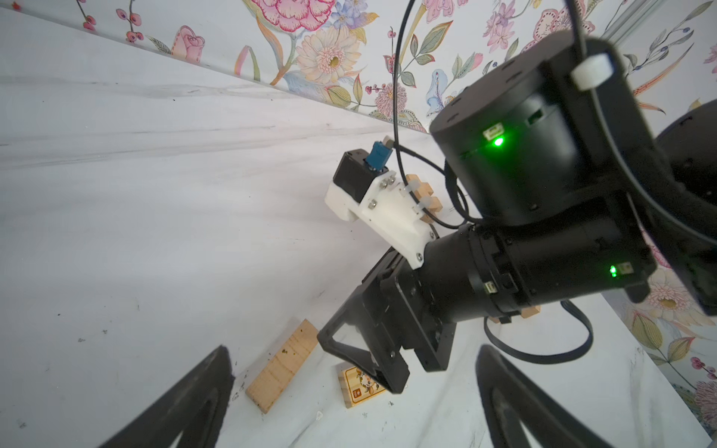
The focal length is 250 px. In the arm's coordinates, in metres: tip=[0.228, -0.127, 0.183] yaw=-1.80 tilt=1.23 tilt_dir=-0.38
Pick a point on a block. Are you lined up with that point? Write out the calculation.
Block: pixel (265, 389)
Going straight down, the gripper lands at: (270, 418)
Offset right in the picture ≈ -0.011 m
Offset up in the picture ≈ 0.017 m
Picture right, in the arm's axes = (cos(yaw), sin(yaw)) = (cos(-1.80), sin(-1.80)) = (-0.227, -0.974)
Picture up, in the arm's axes = (-sin(yaw), cos(yaw)) = (0.974, -0.227)
Move = offset right × picture right + offset up × picture up = -0.011 × (-0.227, -0.974) + 0.017 × (0.974, -0.227) = (0.019, 0.007) m
Target = tip + move = (0.228, -0.127) + (0.019, 0.007) = (0.247, -0.120) m
Distance to move = √(0.019² + 0.007²) = 0.02025 m
Lined up (within 0.02 m)? 0.02025 ≥ 0.02, so no
